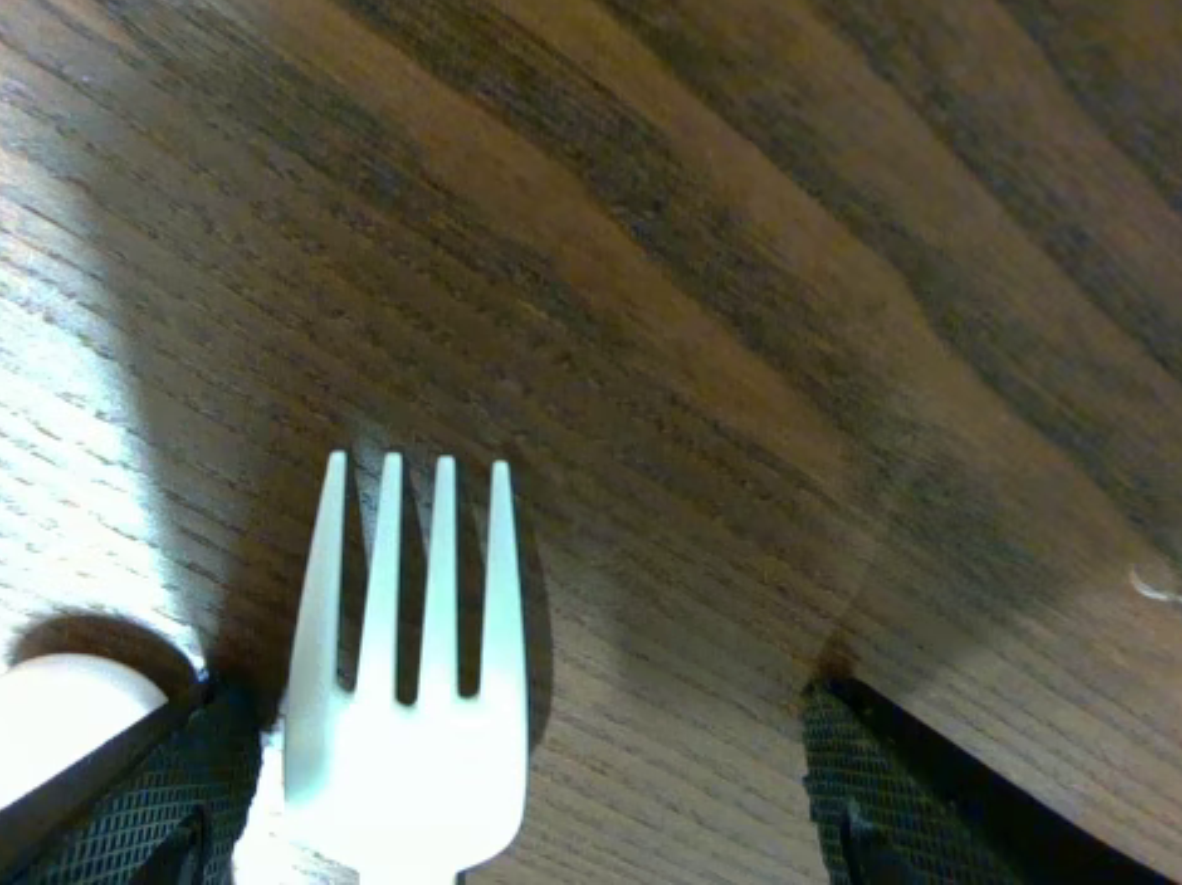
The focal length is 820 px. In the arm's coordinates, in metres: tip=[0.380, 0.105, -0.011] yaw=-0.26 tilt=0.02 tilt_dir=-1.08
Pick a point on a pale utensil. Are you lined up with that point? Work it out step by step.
Pale utensil: pixel (406, 773)
Going straight down, the gripper lands at: (509, 721)
Offset right in the picture ~ -0.011 m
Offset up in the picture ~ 0.001 m
Picture right, in the arm's axes = (cos(yaw), sin(yaw)) = (cos(-0.26), sin(-0.26)) = (0.966, -0.257)
Picture up, in the arm's axes = (-sin(yaw), cos(yaw)) = (0.257, 0.966)
Move = offset right * picture right + offset up * picture up = -0.011 * (0.966, -0.257) + 0.001 * (0.257, 0.966) = (-0.010, 0.004) m
Goal = tip + move = (0.380, 0.105) + (-0.010, 0.004) = (0.370, 0.109) m
Length of the move = sqrt((-0.010)**2 + 0.004**2) = 0.011 m
Lined up (within 0.02 m)? 0.011 < 0.02, so yes
